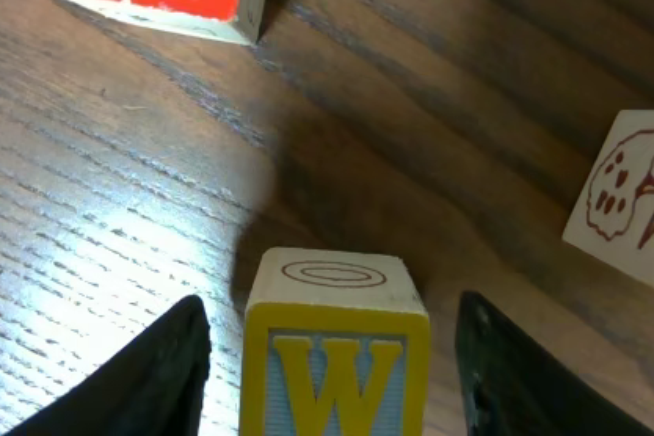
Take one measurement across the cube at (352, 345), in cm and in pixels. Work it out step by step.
Real size ~ 2.9 cm
Endpoints: (245, 340), (429, 350)
Size in pixels = sqrt((429 - 245)**2 + (350 - 340)**2) = 184 px
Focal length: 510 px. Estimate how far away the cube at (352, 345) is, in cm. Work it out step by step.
Depth = focal length * real size / size in pixels = 510 * 2.9 / 184 = 8.0 cm
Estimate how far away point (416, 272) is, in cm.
11.1
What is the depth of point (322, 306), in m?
0.08
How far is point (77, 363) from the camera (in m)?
0.11
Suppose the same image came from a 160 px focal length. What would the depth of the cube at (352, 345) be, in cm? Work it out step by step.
Depth = focal length * real size / size in pixels = 160 * 2.9 / 184 = 2.5 cm
